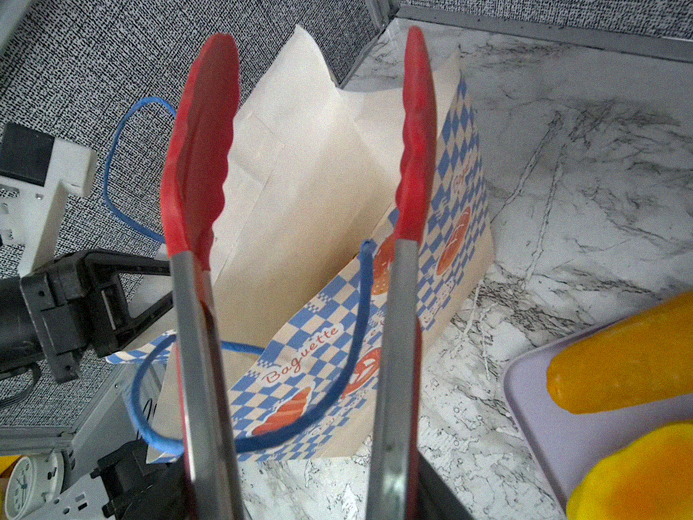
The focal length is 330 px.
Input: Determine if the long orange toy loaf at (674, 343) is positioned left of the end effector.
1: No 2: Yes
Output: 1
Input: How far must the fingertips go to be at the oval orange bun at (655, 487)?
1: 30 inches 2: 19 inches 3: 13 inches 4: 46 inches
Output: 3
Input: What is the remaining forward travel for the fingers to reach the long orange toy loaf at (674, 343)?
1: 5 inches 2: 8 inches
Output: 1
